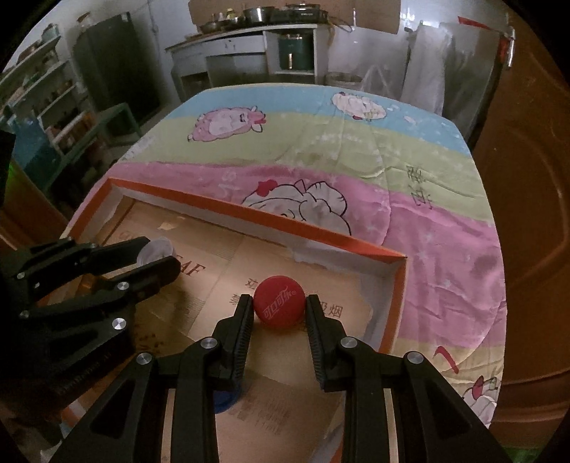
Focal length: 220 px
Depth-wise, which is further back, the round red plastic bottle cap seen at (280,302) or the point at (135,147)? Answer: the point at (135,147)
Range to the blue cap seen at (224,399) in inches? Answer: 3.7 inches
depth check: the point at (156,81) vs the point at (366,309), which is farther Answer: the point at (156,81)
